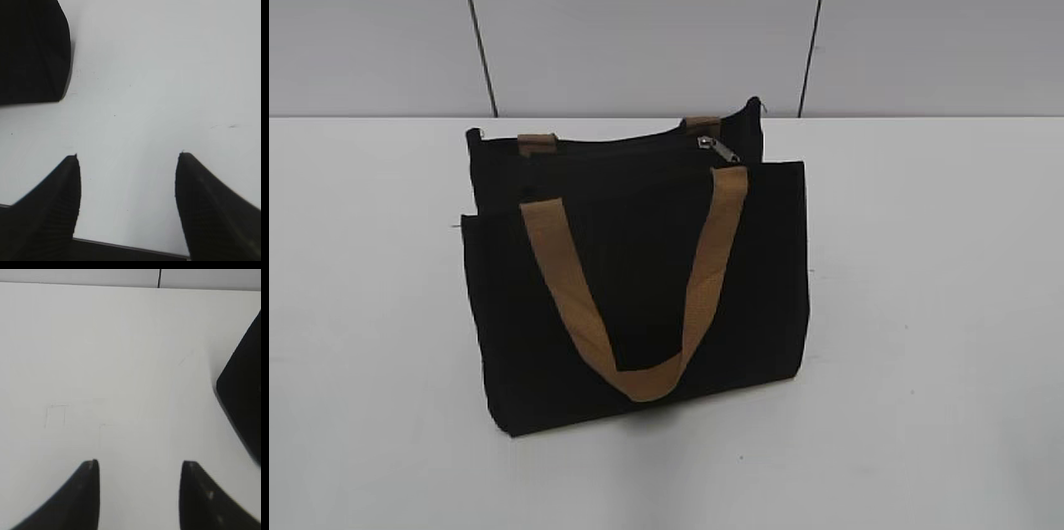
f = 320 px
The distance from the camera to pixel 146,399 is 0.469 meters.
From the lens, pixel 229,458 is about 0.404 meters away.
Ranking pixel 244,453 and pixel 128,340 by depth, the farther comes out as pixel 128,340.
